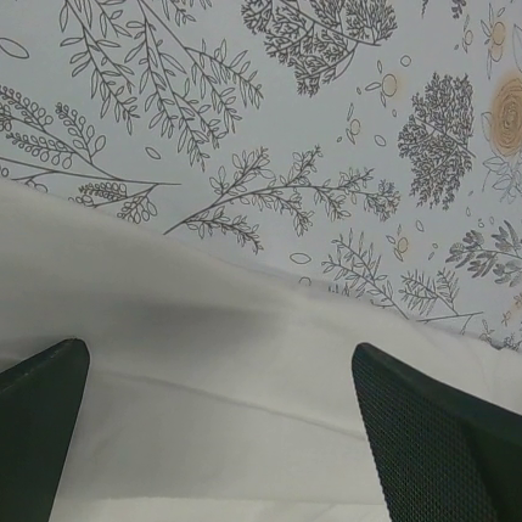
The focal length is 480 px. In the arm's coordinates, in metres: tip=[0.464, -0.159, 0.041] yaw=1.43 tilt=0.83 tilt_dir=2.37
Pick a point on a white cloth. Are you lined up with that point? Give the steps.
White cloth: pixel (219, 461)
Going straight down, the gripper lands at: (178, 332)
Error right in the picture ≈ 0.016 m
Error up in the picture ≈ -0.056 m
Picture right, in the arm's axes = (cos(yaw), sin(yaw)) = (cos(1.43), sin(1.43)) = (0.140, 0.990)
Picture up, in the arm's axes = (-sin(yaw), cos(yaw)) = (-0.990, 0.140)
Move = error right · picture right + error up · picture up = 0.016 · (0.140, 0.990) + (-0.056) · (-0.990, 0.140) = (0.058, 0.008) m
Target = tip + move = (0.464, -0.159) + (0.058, 0.008) = (0.522, -0.151) m
Distance to move = √(0.058² + 0.008²) = 0.059 m
Lined up (within 0.02 m)? 0.059 ≥ 0.02, so no
